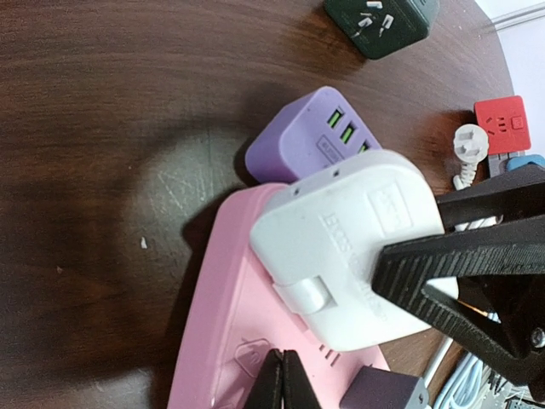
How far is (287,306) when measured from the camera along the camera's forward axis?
0.102m

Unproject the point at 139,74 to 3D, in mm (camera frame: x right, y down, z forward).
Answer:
(-62, -61, 106)

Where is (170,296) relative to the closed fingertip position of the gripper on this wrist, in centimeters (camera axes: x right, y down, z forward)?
(-4.8, -1.7, 2.1)

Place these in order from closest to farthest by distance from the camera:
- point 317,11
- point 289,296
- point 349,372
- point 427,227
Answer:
point 427,227 → point 289,296 → point 349,372 → point 317,11

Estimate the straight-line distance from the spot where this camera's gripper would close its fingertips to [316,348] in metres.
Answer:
0.022

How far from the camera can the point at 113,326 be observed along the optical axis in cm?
10.0

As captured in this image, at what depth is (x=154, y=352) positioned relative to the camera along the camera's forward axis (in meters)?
0.109

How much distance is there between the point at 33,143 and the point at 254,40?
0.119m

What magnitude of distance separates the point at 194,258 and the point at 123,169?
4.9cm

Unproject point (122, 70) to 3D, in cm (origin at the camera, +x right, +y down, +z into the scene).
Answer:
(-6.9, -6.2, 10.2)

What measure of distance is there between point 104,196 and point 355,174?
3.73 inches

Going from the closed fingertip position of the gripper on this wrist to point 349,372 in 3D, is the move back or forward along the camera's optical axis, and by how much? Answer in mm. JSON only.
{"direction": "forward", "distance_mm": 30}

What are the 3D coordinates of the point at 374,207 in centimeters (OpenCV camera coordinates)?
(2.5, -0.1, 7.2)

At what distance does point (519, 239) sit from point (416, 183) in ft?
0.108

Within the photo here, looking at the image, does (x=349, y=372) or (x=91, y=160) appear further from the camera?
(x=349, y=372)

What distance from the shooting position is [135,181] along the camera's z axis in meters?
0.107

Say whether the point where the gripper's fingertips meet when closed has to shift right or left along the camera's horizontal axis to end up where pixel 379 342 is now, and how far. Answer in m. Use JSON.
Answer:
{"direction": "right", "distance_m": 0.035}

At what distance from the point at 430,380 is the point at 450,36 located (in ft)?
1.317

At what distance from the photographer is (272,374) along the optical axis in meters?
0.074

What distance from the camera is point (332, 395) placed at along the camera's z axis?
0.115 metres

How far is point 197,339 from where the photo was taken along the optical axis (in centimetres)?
9.1

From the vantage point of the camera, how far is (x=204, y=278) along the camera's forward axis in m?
0.100

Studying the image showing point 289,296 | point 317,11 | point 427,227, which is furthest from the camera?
point 317,11

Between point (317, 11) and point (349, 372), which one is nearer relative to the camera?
point (349, 372)

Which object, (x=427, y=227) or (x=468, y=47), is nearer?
(x=427, y=227)

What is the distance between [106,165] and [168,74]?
0.161ft

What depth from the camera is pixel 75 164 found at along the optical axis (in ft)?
0.308
